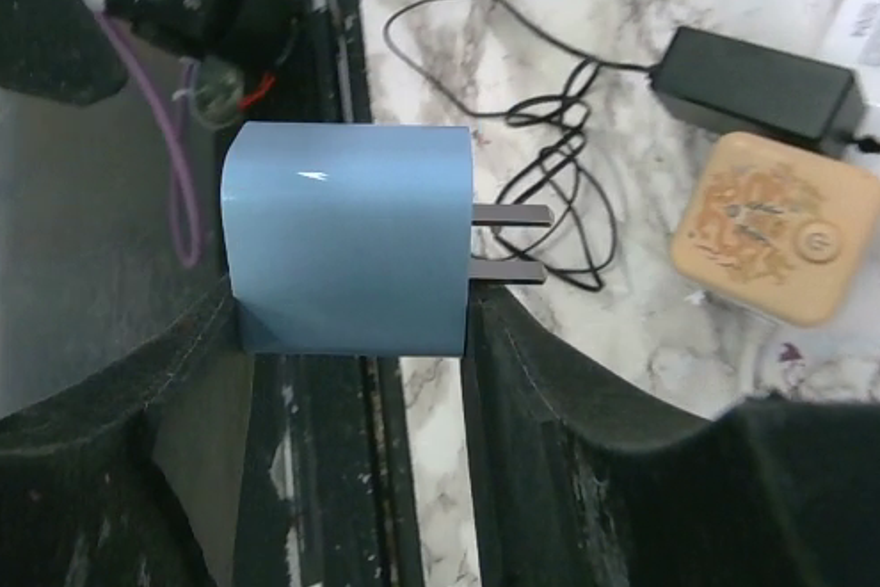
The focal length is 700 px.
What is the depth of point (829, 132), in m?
0.251
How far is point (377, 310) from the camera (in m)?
0.122
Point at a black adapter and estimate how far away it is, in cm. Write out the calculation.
Position in the image: (722, 84)
Endpoints: (656, 67), (859, 120)
Apparent span = sqrt((859 - 656)^2 + (120 - 67)^2) = 210 px
Actual span ≈ 7.9 cm
Depth = focal length * actual span / apparent span = 700 * 7.9 / 210 = 26.3 cm
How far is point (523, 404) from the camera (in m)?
0.079
